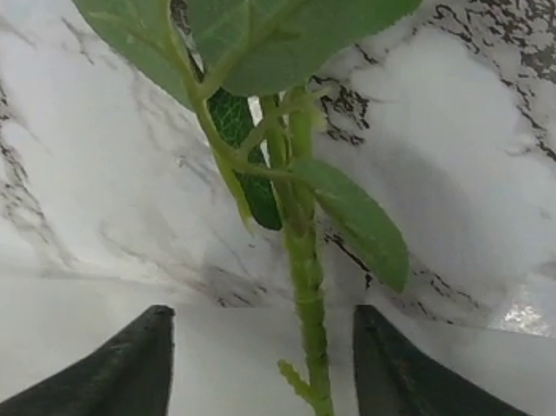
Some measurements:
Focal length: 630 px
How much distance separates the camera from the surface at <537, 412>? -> 14.9 cm.
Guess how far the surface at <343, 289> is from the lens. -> 15.0 cm.
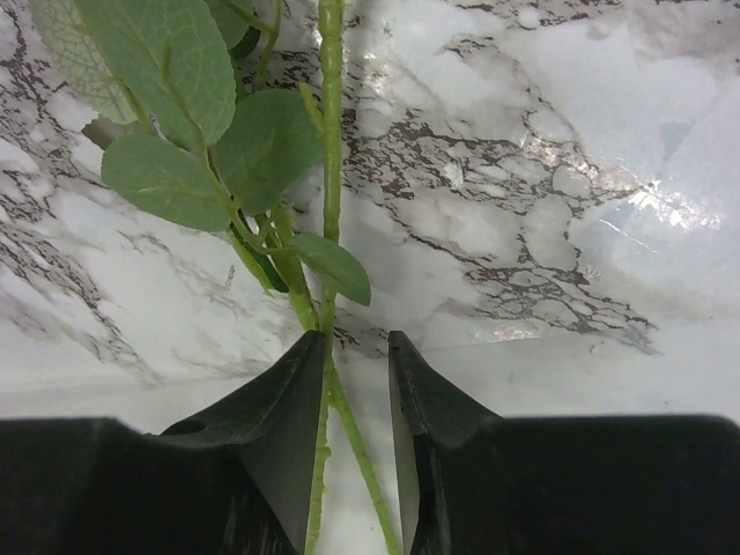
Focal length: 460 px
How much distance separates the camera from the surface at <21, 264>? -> 17.8 cm.
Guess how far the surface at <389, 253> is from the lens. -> 15.5 cm.
